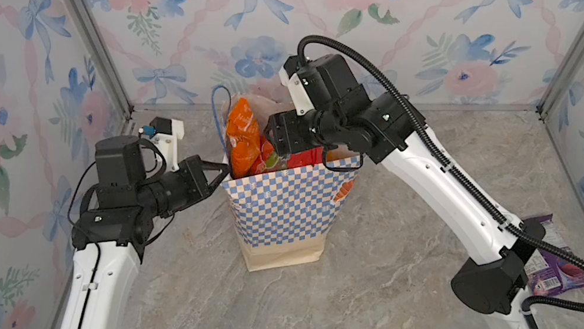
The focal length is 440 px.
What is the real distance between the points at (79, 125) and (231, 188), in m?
0.527
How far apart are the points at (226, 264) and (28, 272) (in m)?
0.372
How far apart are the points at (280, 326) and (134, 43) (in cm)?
76.6
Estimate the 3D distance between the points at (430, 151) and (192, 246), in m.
0.625
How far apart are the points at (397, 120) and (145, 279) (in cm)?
66.2
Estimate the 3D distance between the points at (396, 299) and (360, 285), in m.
0.077
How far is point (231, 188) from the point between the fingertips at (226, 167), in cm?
4.1
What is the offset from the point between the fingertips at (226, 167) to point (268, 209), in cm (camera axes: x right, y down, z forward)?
6.9, 7.6, 2.3
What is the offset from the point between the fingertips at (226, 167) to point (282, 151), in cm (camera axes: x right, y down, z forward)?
10.0, -2.6, -6.6
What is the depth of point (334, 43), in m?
0.554
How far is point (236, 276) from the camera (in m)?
0.923
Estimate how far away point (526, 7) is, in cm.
103.2
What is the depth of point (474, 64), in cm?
116.0
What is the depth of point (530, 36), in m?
1.096
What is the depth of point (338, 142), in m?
0.622
